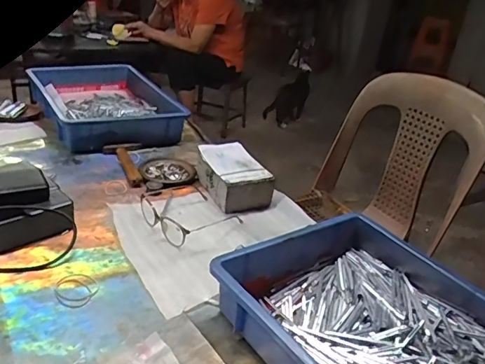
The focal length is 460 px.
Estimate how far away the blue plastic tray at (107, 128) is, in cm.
113.8
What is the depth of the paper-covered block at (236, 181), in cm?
90.0
